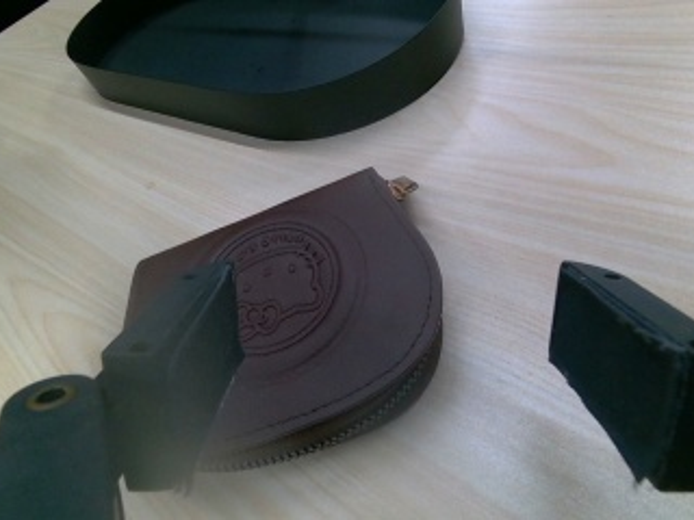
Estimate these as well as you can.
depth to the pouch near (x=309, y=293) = 15cm.
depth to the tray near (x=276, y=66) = 29cm.
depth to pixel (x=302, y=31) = 31cm.
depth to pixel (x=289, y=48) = 30cm.
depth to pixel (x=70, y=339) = 20cm.
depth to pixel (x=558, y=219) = 17cm.
